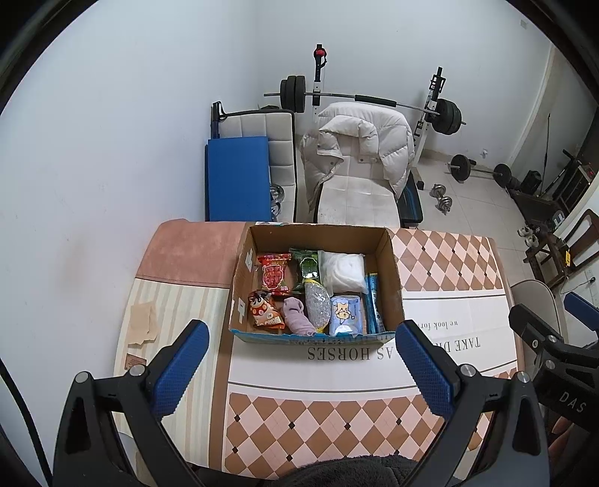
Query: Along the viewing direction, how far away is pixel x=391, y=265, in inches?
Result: about 19.6in
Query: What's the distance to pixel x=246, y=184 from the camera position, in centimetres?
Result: about 100.9cm
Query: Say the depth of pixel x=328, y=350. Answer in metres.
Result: about 0.489m
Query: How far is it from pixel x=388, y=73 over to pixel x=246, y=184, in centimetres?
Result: about 171.3cm
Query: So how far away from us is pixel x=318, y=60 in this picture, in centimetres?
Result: about 127.6cm
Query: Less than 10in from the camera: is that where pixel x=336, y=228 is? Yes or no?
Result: no
